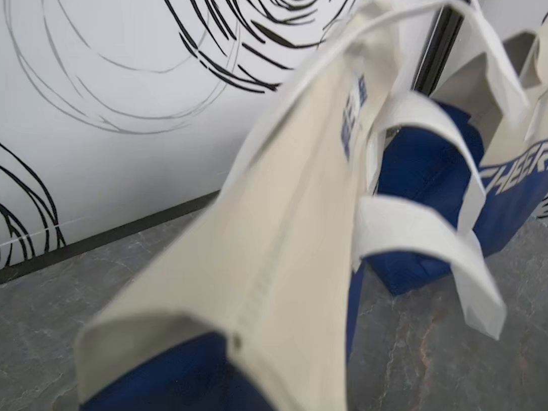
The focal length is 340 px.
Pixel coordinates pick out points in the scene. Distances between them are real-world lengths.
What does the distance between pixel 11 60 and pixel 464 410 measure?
48.2 cm

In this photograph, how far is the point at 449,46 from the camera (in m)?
0.581

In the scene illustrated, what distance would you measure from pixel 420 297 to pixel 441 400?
0.356 feet

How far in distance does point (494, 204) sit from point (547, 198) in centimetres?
36.4

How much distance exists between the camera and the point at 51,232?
0.401 meters

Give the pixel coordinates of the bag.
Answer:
(261, 243)

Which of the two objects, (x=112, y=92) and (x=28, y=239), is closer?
(x=112, y=92)

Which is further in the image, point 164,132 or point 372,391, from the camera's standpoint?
point 164,132

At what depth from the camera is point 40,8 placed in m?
0.305

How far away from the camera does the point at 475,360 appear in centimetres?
31.5

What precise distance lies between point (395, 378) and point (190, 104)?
0.356m

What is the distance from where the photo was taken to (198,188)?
482 mm

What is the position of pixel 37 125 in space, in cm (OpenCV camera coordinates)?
(-20.9, -6.5, 34.6)

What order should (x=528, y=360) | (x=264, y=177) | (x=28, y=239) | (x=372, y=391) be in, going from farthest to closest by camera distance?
(x=28, y=239) → (x=528, y=360) → (x=372, y=391) → (x=264, y=177)

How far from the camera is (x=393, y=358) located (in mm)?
314

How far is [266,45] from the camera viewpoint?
431 mm

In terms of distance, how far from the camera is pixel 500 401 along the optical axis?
11.29 inches

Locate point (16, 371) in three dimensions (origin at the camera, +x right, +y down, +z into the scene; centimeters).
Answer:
(-20.3, 12.7, 29.4)
